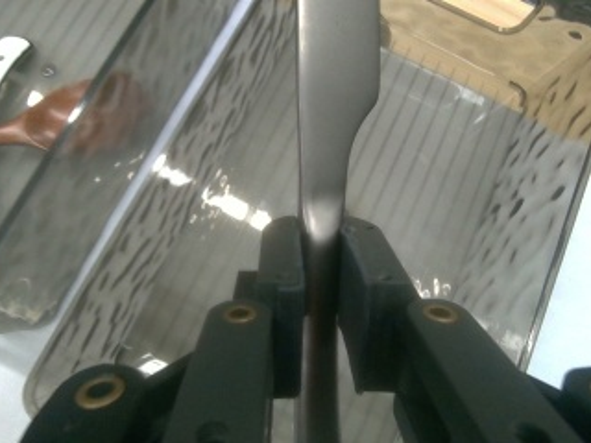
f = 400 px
- Tell me how far into the scene the spot at pixel x=159, y=246 sits, measured from the camera.
(a) 7.4 in
(b) 4.3 in
- a
- The spot at pixel x=165, y=220 is less than 4 in from camera, true?
(a) No
(b) Yes
- a
- Give the depth of the spot at pixel x=466, y=30 relative to the camera.
(a) 9.1 in
(b) 18.9 in
- a
- Tell me how far it is between the spot at pixel x=165, y=220 and the spot at pixel x=159, y=246.
(a) 1.1 in
(b) 0.7 in
(c) 3.1 in
(d) 1.9 in
- b
- 6 in: is the spot at pixel x=420, y=126 farther than that from the camera?
(a) Yes
(b) No
- a
- distance from camera to the spot at pixel x=226, y=56?
(a) 6.3 in
(b) 16.6 in
(c) 10.2 in
- a
- Distance from the spot at pixel x=226, y=56 to the spot at pixel x=180, y=333?
(a) 3.5 in
(b) 5.4 in
- b
